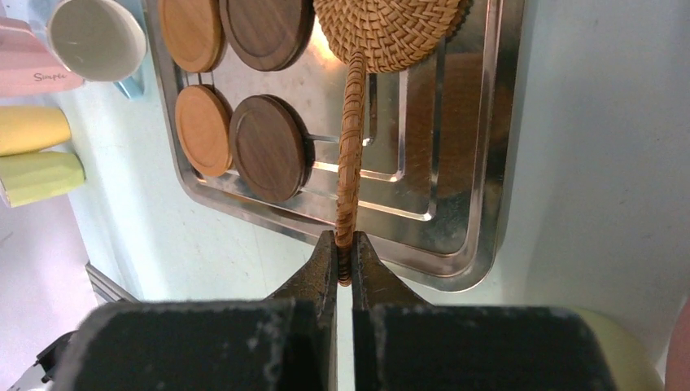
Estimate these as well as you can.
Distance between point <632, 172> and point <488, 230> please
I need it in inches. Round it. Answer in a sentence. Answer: A straight line from point <632, 172> to point <488, 230> would be 3 inches long.
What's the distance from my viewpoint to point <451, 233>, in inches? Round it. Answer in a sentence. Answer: Point <451, 233> is at a depth of 8 inches.
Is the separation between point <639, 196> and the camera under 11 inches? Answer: Yes.
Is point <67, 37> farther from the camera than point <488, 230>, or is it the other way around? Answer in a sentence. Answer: Between point <67, 37> and point <488, 230>, the object deeper in the scene is point <67, 37>.
